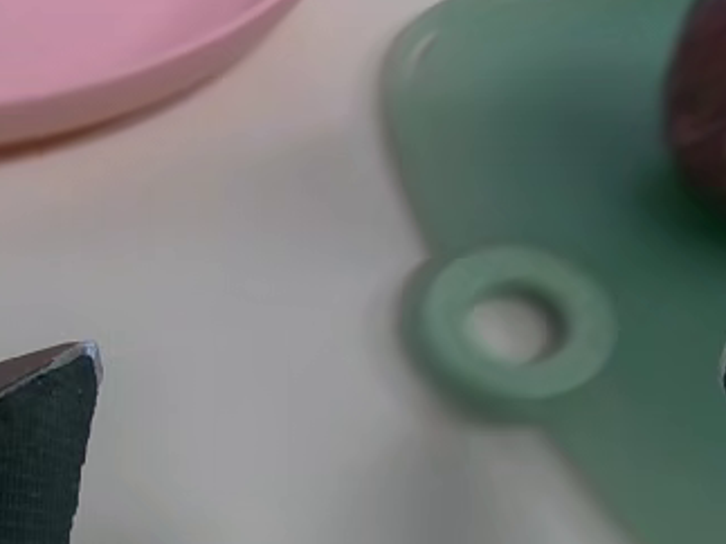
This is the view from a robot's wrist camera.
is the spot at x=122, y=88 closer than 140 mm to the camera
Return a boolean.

false

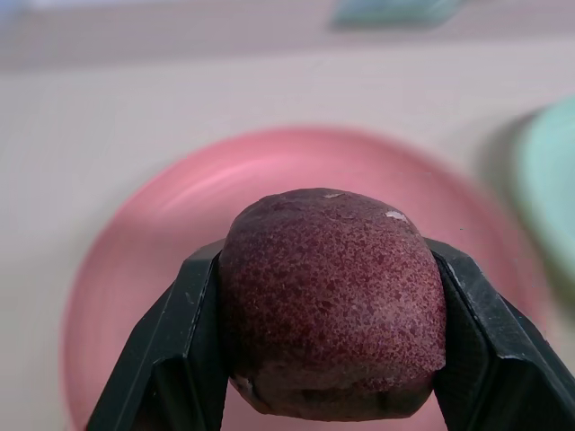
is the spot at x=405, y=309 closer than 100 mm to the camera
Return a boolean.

true

